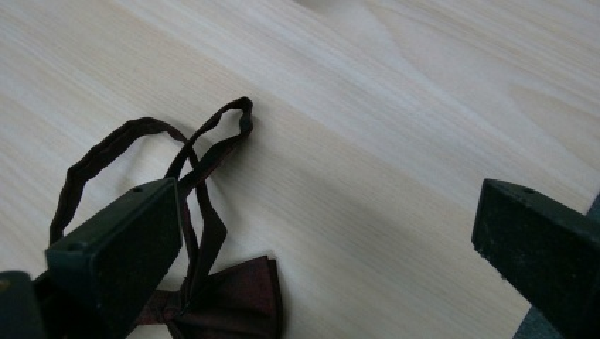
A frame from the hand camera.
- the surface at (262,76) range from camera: 6.6 inches.
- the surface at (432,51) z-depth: 6.2 inches.
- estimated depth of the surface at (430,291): 5.8 inches.
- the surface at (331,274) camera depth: 6.0 inches.
